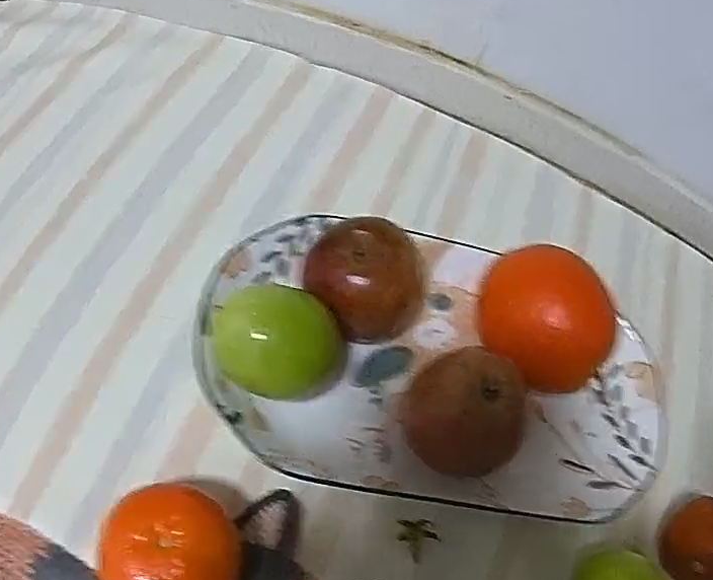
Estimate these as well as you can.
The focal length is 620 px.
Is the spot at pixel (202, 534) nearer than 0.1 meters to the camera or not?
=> No.
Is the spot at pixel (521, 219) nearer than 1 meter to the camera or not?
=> Yes.
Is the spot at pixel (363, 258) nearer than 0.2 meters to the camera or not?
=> No.
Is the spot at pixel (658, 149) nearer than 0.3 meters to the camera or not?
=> No.
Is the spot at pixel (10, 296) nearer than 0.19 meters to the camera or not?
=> No.
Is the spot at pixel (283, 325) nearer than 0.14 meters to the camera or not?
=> No.
